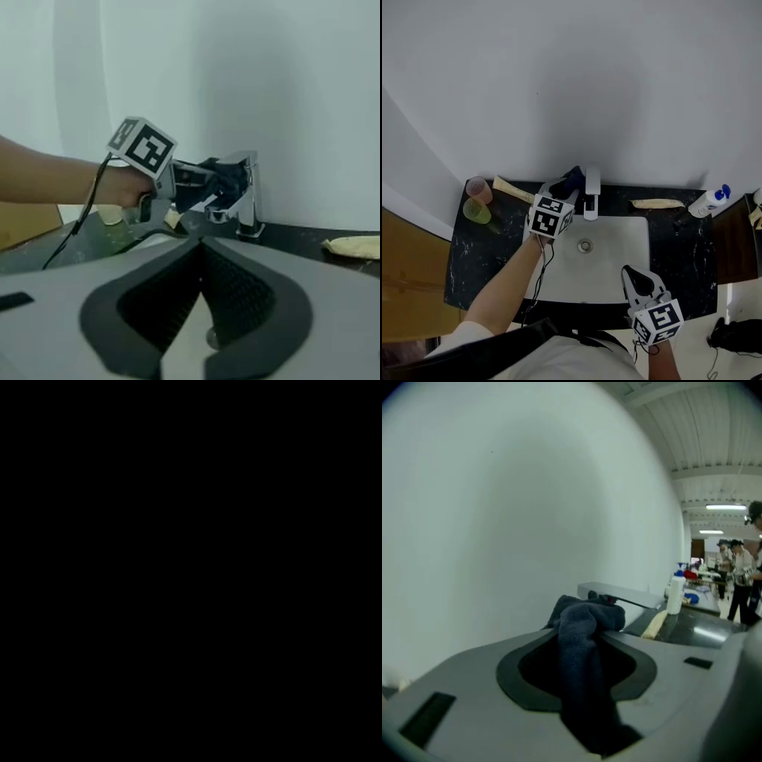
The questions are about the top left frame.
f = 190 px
Looking at this photo, what's the depth of the cloth at (225, 180)? Give it in cm.

33.6 cm

At what distance from the camera does the faucet at (248, 194) appear? Give it in cm.

34.3 cm

Is the surface at (240, 109) at less than 60 cm from the camera? Answer yes or no.

yes

What depth would a depth sensor at the camera report for the surface at (77, 28)? Give it in cm.

49.2 cm

Work out whether the surface at (356, 39) or the surface at (129, 37) is the more distant one.

the surface at (129, 37)

